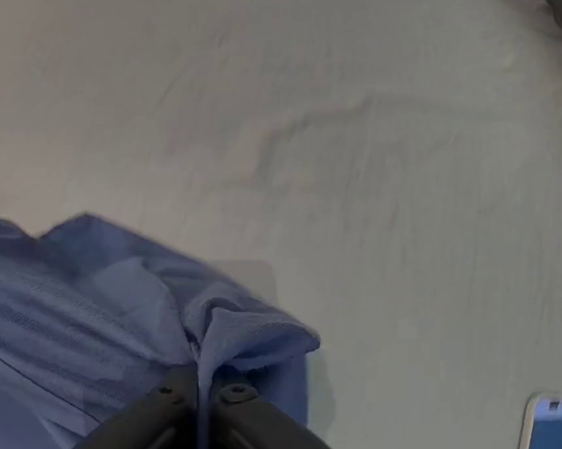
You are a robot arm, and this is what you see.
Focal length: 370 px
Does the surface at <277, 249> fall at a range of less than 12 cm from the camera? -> Nope.
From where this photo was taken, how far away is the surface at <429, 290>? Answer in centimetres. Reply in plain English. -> The surface at <429, 290> is at a depth of 30.2 cm.
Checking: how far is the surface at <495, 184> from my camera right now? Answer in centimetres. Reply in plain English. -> The photo places the surface at <495, 184> at a depth of 37.6 cm.
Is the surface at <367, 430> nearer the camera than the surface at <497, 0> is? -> Yep.
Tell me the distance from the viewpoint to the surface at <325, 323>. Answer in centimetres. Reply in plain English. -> The depth of the surface at <325, 323> is 26.9 cm.
